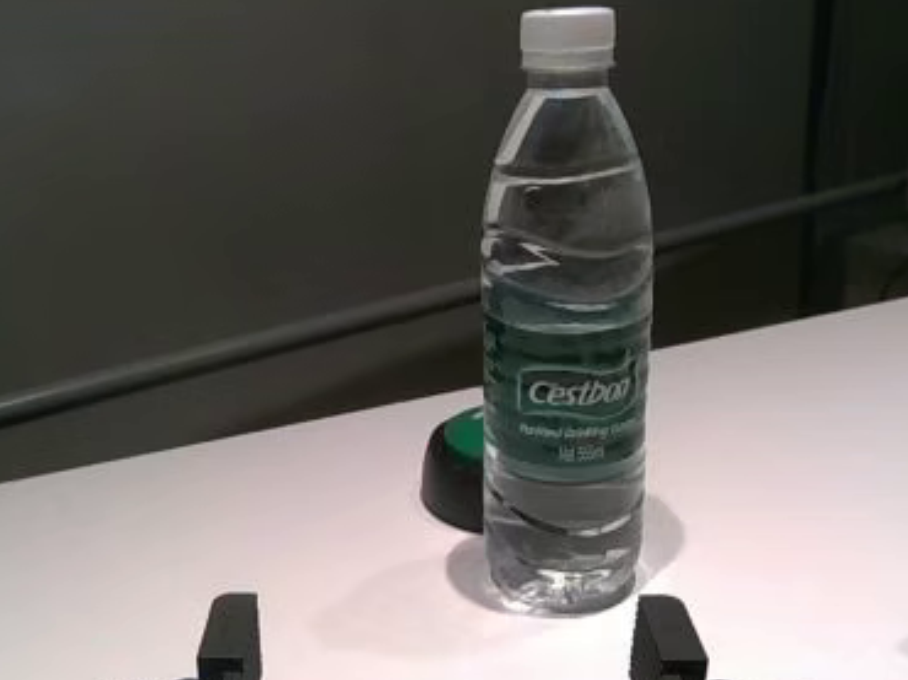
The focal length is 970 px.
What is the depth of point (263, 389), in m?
1.064
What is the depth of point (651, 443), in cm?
52.7
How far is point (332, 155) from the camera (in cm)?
101.1
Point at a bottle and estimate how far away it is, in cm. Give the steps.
Location: (565, 327)
Edges: (566, 11), (566, 612)
Size in the image = 612 - 11 = 601 px
Actual size ~ 22.5 cm
Distance = focal length * actual size / size in the image = 970 * 22.5 / 601 = 36.3 cm
